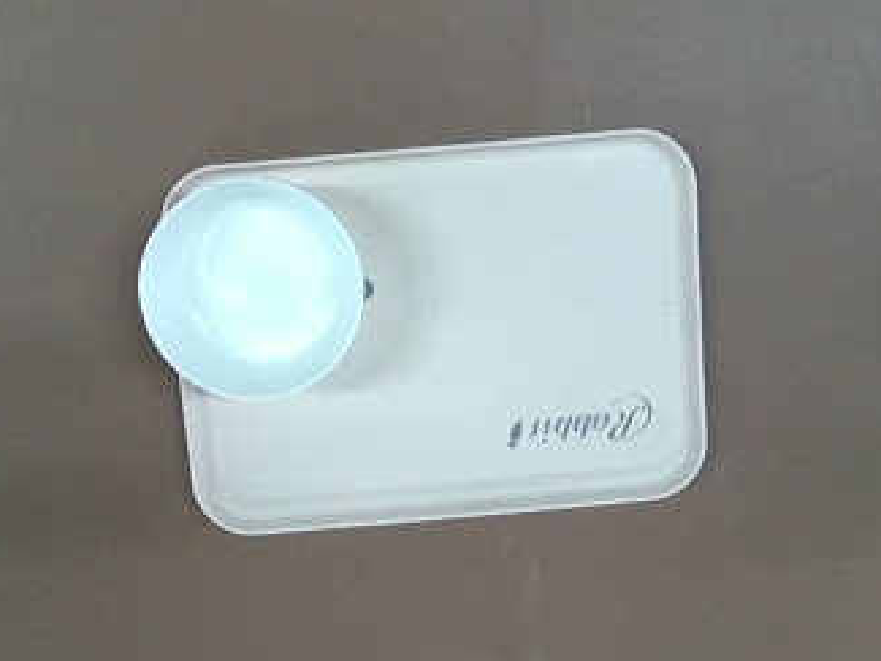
To make the centring error on the white bowl at [245, 285] worse, should the camera be rotated left or right?

right

Drag the white bowl at [245, 285] horizontally toward the nearest side edge of the frame. Which of its sides is at the front, left or right?

left

